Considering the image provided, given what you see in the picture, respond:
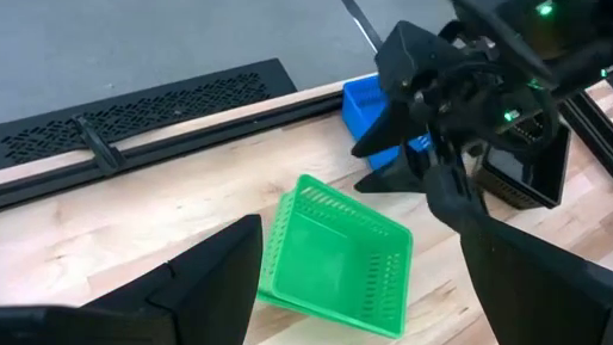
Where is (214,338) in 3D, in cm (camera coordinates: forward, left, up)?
(7.5, 1.7, -3.1)

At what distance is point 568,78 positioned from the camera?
0.746 feet

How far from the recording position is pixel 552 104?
0.25 m

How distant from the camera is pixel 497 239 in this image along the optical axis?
0.280 ft

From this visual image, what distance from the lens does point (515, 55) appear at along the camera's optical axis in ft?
0.68

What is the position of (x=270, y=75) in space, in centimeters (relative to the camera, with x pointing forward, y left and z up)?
(88.6, 8.2, 22.2)

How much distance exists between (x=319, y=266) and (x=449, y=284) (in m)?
0.17

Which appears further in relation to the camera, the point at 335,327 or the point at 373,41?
the point at 373,41

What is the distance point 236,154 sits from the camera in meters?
0.48

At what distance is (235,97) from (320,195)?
0.51 metres

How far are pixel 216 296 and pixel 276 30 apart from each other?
186.2 centimetres

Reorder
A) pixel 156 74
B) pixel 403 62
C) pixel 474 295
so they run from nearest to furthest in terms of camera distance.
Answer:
pixel 403 62 → pixel 474 295 → pixel 156 74

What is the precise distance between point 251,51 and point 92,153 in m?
1.37

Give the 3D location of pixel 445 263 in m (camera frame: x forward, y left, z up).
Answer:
(0.486, -0.178, -0.116)

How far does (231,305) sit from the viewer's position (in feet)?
0.27

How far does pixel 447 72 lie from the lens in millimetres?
249

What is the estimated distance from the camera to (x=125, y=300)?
6.2cm

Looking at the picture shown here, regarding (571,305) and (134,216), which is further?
(134,216)

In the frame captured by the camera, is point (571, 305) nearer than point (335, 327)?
Yes

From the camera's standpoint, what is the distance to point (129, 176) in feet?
1.45

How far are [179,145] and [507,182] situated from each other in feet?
1.39

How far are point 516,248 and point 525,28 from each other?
0.17 m

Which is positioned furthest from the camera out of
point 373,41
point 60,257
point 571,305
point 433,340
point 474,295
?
point 373,41
